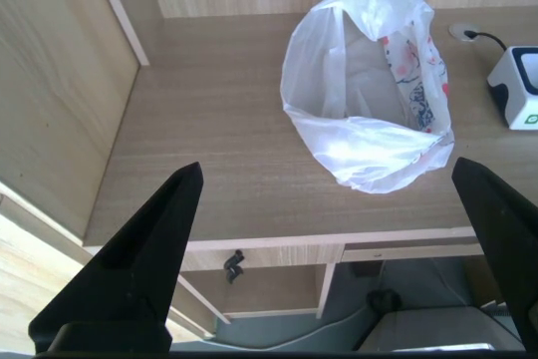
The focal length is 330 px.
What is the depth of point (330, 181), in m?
0.430
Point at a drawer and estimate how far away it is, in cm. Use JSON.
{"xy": [321, 253], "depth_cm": 48.6}
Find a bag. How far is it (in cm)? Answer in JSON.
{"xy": [366, 88], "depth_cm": 51.8}
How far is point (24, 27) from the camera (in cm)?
31.6
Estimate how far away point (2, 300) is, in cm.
50.0
